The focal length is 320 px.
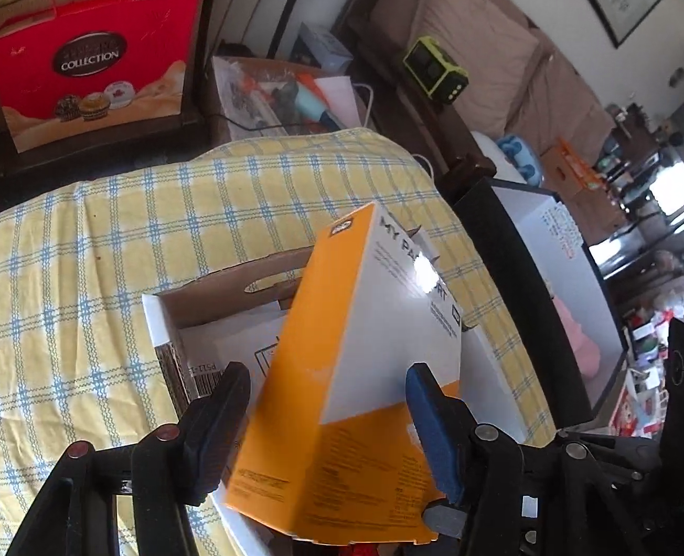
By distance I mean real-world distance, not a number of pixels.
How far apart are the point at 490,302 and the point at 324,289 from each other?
24.9 cm

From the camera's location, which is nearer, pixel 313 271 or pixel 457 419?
pixel 457 419

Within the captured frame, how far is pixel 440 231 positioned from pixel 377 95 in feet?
1.627

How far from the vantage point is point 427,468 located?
11.8 centimetres

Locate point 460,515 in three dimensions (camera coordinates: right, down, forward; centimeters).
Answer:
(4.9, 9.5, 9.8)

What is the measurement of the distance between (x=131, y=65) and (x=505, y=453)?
0.581 meters

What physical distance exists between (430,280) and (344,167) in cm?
17.9

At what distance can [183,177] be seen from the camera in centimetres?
22.5

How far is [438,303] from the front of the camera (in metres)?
0.167

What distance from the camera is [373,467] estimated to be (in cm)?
9.8

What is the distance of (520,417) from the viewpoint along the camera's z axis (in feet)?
0.597

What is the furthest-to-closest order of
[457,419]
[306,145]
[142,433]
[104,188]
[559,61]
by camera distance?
[559,61], [306,145], [104,188], [142,433], [457,419]

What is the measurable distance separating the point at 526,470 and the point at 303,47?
1.045m

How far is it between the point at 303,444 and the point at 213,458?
29 mm

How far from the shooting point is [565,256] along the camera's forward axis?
516 millimetres

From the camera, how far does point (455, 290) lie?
0.987ft

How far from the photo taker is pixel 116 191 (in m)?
0.194

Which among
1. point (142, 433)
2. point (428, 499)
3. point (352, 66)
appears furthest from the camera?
point (352, 66)

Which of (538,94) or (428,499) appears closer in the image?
(428,499)

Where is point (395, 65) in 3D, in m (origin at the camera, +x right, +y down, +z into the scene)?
(0.121, -0.459, 0.588)

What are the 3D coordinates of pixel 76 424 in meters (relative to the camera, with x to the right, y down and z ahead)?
(-0.152, 0.084, 0.126)

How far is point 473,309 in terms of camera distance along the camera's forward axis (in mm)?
301
